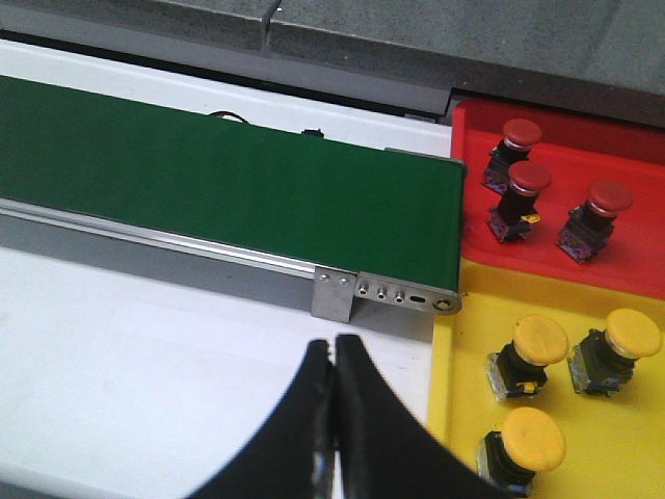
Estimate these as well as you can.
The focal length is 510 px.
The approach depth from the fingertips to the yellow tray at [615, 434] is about 0.218 m.
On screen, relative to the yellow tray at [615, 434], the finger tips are higher.
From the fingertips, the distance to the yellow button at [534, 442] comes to 0.242 m.
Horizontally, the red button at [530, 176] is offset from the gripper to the right.
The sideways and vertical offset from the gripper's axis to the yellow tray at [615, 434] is 0.213 m to the right and 0.206 m down.
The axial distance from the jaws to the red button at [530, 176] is 0.355 m.
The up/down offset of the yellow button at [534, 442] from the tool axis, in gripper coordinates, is 0.151 m down.
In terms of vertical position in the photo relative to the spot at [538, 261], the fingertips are further down.
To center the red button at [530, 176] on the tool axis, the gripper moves 0.175 m to the right and 0.039 m down.
